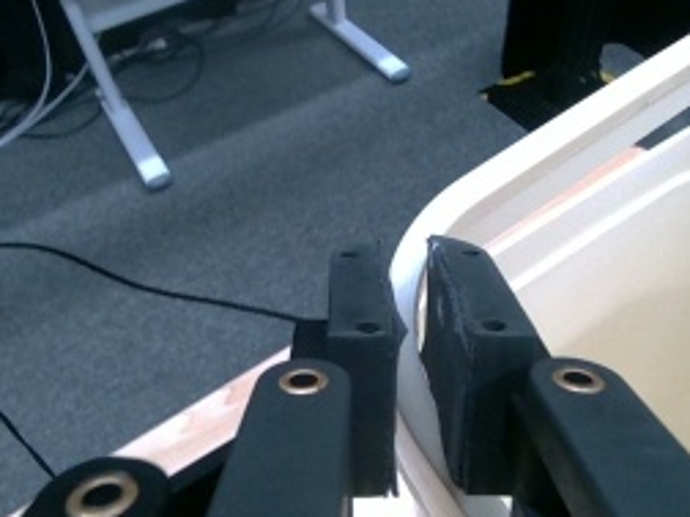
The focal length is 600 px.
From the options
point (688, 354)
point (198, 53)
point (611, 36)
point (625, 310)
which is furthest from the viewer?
point (198, 53)

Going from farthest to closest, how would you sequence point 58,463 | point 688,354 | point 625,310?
point 58,463 > point 688,354 > point 625,310

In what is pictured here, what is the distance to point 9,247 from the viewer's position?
1439 millimetres

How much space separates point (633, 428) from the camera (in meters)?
0.06

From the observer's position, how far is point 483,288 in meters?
0.09

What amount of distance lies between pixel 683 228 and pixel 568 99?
146.5 centimetres

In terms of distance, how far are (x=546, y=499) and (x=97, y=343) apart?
51.29 inches

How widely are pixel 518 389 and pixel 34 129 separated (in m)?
1.93

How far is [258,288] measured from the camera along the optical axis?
1.30 meters

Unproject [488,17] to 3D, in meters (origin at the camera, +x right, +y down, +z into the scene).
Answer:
(0.464, -0.778, 1.907)

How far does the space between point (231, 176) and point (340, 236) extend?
36.1 cm

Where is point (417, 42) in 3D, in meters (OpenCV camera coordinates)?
(0.225, -0.673, 1.842)

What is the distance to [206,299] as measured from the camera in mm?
1295

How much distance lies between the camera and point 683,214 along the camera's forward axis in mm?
204

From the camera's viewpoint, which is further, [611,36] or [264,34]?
[264,34]

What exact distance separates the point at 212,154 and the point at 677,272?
4.855ft

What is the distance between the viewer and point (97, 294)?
1326 mm

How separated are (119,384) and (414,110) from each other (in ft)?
3.36

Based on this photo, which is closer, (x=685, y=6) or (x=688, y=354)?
(x=688, y=354)

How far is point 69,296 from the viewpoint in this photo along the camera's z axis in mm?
1329

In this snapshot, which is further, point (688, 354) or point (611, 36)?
point (611, 36)

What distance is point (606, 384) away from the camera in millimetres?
71

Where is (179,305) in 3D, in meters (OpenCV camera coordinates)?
(-0.359, 0.101, 1.290)
